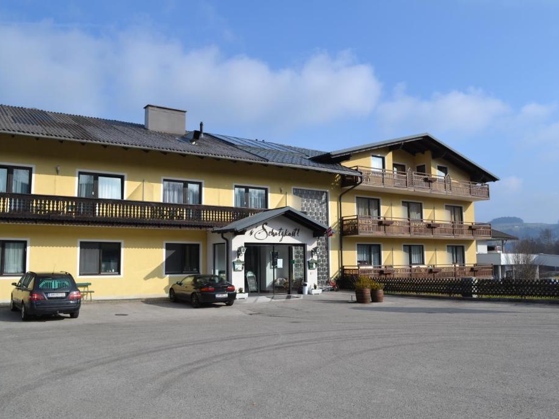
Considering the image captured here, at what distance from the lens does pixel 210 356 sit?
969 centimetres

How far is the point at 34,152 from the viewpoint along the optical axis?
811 inches

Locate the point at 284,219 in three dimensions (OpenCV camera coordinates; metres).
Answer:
(0.23, 0.49, 23.72)

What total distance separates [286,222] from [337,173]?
588 cm

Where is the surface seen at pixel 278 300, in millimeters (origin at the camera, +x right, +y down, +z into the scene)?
(-27, 4083, 22625)

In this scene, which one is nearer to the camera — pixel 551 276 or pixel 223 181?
pixel 223 181

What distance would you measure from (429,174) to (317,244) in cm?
1098

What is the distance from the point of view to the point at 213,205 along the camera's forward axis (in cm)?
2465

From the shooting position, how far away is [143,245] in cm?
2271

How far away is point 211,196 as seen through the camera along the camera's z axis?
24838mm

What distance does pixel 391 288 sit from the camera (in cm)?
2671

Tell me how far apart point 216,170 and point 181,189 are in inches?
80.9

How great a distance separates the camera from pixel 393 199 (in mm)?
32795

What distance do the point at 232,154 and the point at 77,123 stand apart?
7449 millimetres

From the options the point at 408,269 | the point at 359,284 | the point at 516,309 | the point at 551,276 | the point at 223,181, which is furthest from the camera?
the point at 551,276

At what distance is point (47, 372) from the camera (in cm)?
841

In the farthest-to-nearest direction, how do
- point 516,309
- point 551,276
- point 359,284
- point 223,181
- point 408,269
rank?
point 551,276 → point 408,269 → point 223,181 → point 359,284 → point 516,309

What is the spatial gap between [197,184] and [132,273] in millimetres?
5333

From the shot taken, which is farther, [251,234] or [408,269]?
[408,269]

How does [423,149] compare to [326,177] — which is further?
[423,149]

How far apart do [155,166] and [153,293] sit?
19.1 feet

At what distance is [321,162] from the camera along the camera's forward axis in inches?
1157

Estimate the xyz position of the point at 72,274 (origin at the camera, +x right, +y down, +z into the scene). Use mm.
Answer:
(-8635, 2716, 21000)
